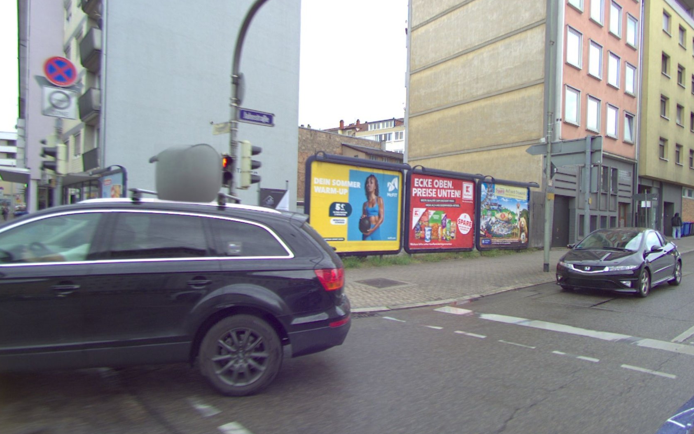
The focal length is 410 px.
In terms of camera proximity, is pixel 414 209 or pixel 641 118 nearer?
pixel 414 209

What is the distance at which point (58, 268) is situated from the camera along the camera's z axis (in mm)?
3392

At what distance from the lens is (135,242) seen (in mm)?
3683

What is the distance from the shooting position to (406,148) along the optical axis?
27394 millimetres

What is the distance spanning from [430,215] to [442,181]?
135cm

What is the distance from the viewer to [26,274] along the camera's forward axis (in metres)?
3.32

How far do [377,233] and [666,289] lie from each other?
24.6ft

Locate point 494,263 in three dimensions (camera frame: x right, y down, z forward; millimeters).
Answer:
(5090, 1530, 14049)

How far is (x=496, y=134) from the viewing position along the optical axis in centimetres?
2184

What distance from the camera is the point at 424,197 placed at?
14267mm

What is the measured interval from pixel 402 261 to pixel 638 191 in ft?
66.8

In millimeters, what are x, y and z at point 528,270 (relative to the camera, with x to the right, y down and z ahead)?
(5643, 1591, 12611)

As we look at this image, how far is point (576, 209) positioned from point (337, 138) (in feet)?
126

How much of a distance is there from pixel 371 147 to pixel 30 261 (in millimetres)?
57618

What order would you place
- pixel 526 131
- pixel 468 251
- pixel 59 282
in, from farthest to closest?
pixel 526 131 → pixel 468 251 → pixel 59 282

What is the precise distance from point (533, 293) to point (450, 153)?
16238 mm

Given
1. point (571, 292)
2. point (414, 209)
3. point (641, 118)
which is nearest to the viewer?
point (571, 292)

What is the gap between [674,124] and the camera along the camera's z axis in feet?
90.7

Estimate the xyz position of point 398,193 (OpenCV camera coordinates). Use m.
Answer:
(1.72, -0.73, 13.57)

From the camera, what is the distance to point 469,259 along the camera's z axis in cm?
1482

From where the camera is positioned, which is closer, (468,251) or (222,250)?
(222,250)

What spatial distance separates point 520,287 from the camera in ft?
32.5

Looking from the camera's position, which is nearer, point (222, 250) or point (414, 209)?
point (222, 250)
